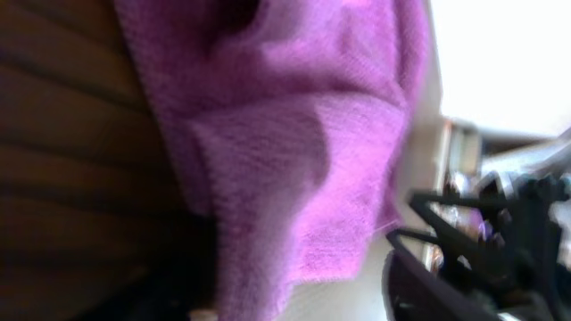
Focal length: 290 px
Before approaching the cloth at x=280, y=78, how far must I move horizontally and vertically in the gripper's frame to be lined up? left: 0.002 m / up: 0.048 m
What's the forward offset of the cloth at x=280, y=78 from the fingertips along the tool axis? around 0.064 m
